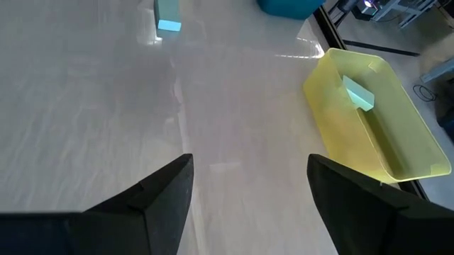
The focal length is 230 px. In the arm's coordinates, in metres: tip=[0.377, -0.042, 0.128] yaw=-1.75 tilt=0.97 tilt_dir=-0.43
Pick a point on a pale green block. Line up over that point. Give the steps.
Pale green block: pixel (358, 92)
Where the gripper would land: (189, 218)
Gap right in the image ≈ 0.231 m
Gap up in the image ≈ 0.184 m
Image right, in the arm's axes = (cos(yaw), sin(yaw)) = (cos(-1.75), sin(-1.75)) = (-0.178, -0.984)
Image up, in the arm's axes = (-sin(yaw), cos(yaw)) = (0.984, -0.178)
Move = gap right * image right + gap up * image up = 0.231 * (-0.178, -0.984) + 0.184 * (0.984, -0.178) = (0.140, -0.260) m
Goal = tip + move = (0.377, -0.042) + (0.140, -0.260) = (0.517, -0.302) m
Distance to move = sqrt(0.140^2 + (-0.260)^2) = 0.295 m
Already lined up (within 0.02 m)? 0.295 >= 0.02, so no
